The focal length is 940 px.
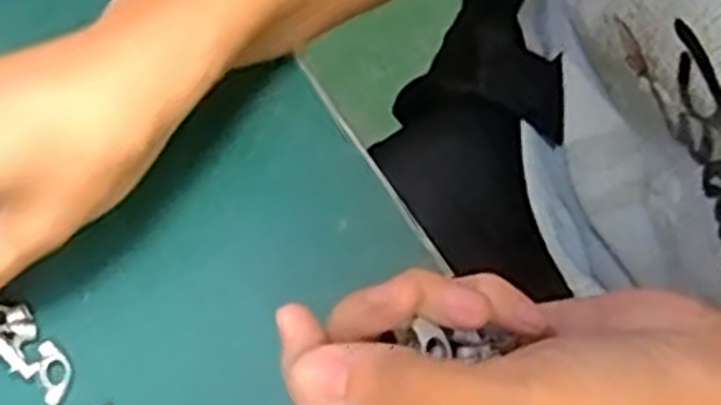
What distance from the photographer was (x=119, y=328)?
12.45 inches

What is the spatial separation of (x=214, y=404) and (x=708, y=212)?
17.9cm

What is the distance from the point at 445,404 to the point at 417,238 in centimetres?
11.7

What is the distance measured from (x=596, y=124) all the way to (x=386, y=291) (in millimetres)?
185

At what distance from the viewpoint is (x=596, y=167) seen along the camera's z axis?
0.38 metres

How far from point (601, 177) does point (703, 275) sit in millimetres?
73

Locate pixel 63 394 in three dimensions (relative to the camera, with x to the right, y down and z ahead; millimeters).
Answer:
(-96, 62, 307)

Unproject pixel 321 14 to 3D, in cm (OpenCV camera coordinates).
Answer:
(-1.4, -6.9, 34.5)

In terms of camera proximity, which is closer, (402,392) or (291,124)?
(402,392)

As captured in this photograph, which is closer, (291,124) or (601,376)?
(601,376)

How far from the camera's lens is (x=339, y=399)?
0.22 metres

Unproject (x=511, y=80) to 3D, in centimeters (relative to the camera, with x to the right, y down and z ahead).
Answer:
(7.4, -6.0, 45.7)

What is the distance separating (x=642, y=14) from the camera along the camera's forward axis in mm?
273

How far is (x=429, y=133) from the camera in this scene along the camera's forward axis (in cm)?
48.9

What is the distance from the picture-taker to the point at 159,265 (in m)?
0.33

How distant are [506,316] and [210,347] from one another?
11.2cm

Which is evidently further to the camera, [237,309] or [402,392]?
[237,309]

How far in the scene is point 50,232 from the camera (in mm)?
285

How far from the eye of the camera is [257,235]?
0.33m

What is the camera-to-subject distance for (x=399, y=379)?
8.45 inches
